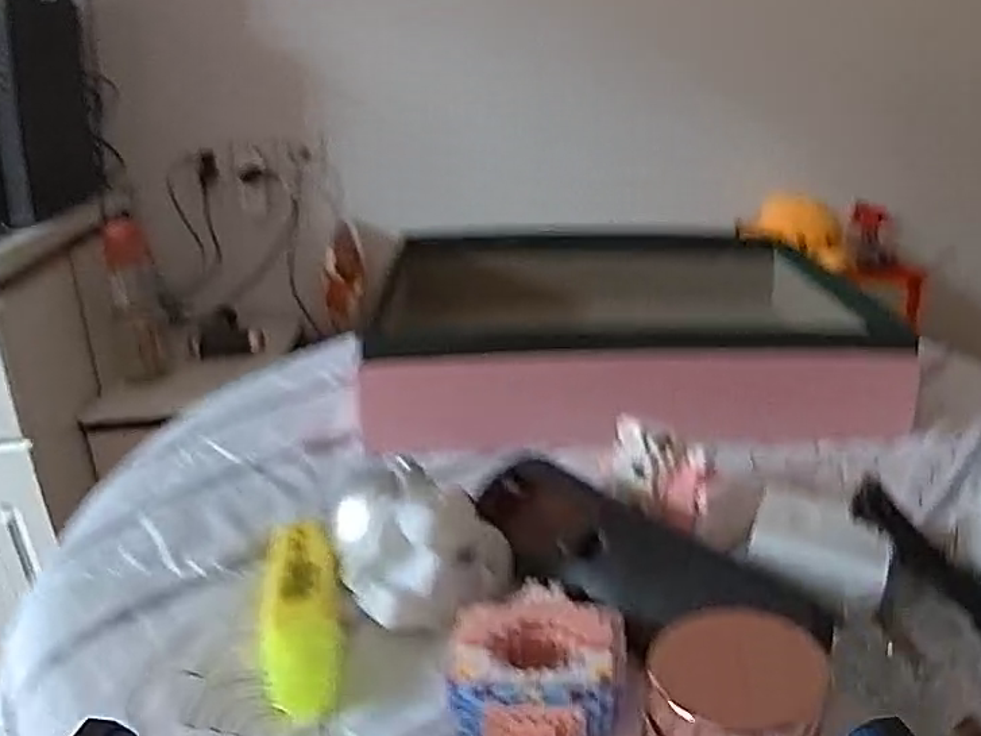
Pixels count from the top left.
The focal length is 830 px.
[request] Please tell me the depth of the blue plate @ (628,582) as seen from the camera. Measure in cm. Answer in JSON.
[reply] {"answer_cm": null}
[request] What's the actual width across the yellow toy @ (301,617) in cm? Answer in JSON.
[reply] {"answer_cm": 3.1}
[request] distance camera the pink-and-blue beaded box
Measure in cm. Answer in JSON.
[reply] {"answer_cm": 22.2}
